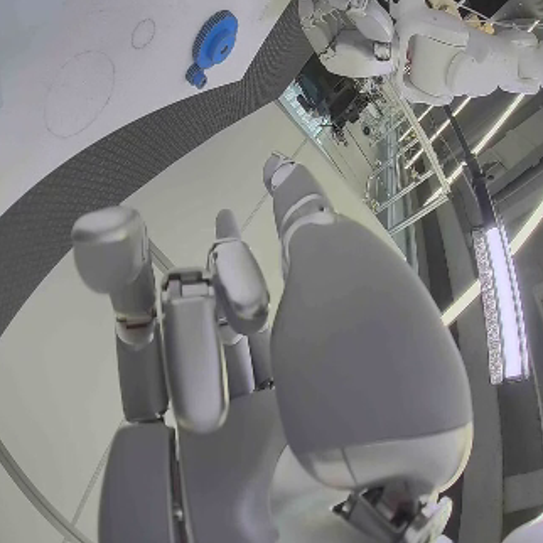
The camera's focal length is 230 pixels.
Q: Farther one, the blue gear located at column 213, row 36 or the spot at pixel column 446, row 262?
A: My answer is the spot at pixel column 446, row 262.
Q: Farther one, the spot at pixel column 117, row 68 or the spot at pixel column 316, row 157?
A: My answer is the spot at pixel column 316, row 157.
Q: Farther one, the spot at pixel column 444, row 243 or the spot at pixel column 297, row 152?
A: My answer is the spot at pixel column 444, row 243.
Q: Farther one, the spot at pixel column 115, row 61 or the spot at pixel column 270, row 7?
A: My answer is the spot at pixel column 270, row 7.
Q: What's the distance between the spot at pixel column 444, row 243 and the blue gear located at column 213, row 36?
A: The distance is about 2.627 metres.
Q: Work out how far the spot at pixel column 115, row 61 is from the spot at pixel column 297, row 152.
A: It comes to 0.970 metres.
